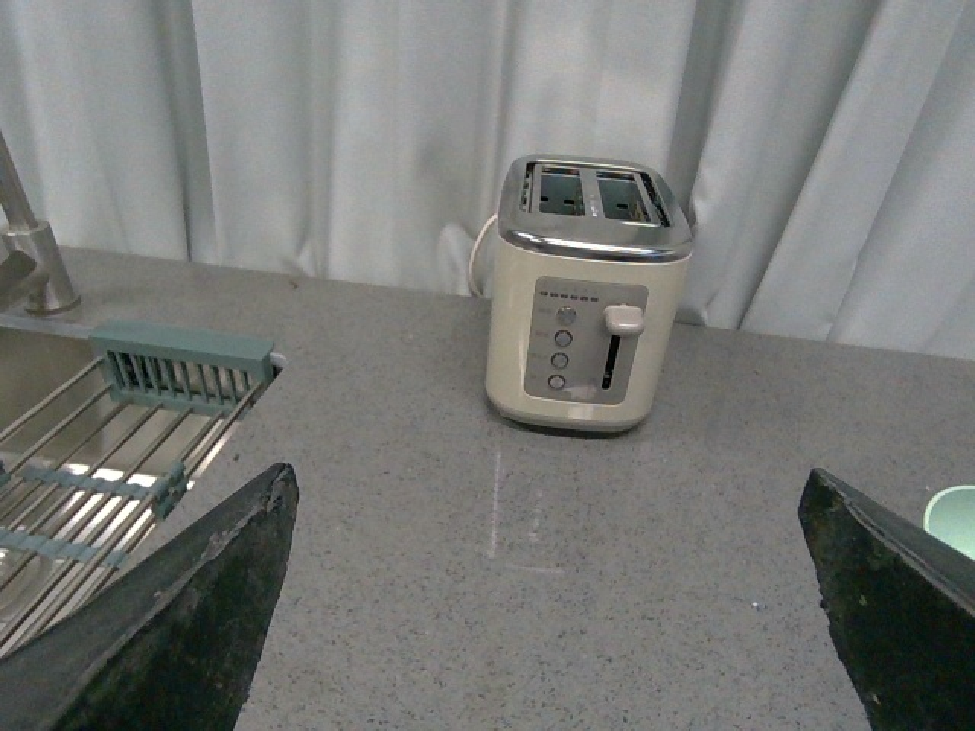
(1) Is the toaster at (594,252) within a radius of 62 centimeters around the gripper fingertips? Answer in JSON.
Solution: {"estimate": true}
